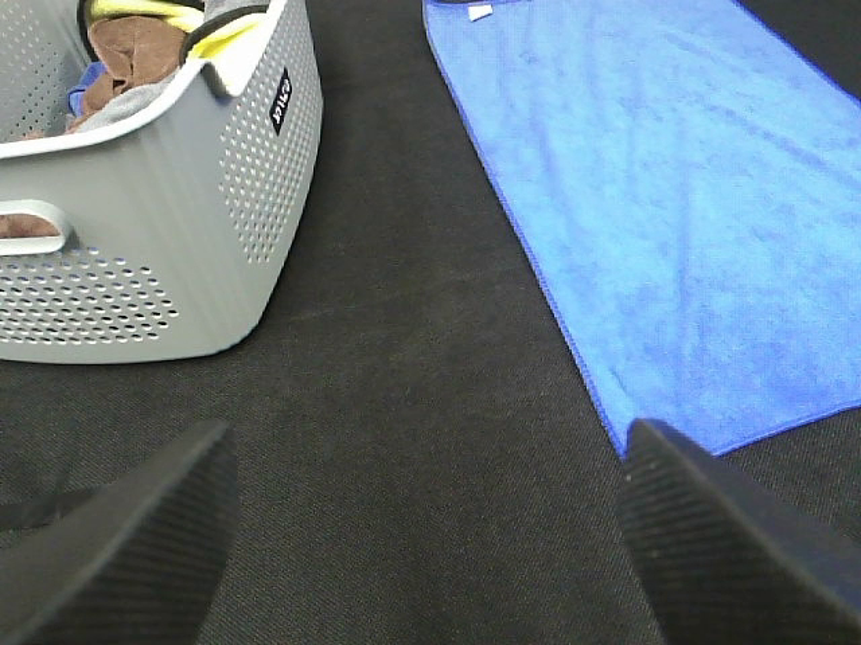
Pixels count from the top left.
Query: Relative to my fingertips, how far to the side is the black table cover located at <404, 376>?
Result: Just about 1.1 cm left.
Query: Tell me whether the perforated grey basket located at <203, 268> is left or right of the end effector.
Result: Left, no doubt.
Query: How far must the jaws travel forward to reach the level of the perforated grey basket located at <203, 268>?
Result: Around 25.3 cm to go.
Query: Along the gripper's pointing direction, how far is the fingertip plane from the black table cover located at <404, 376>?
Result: Around 27.9 cm to go.
